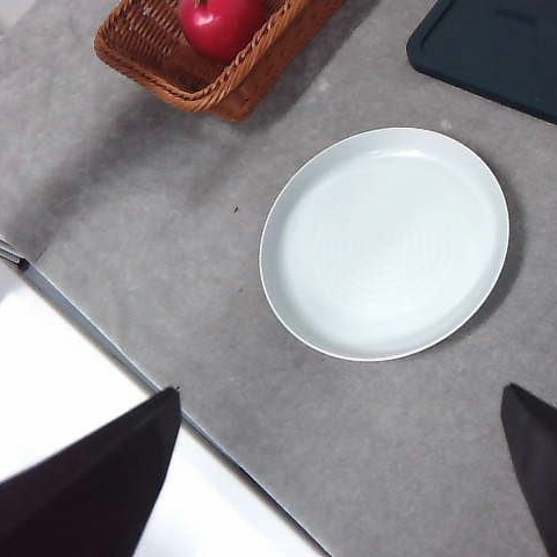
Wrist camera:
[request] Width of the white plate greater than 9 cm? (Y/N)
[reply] Y.
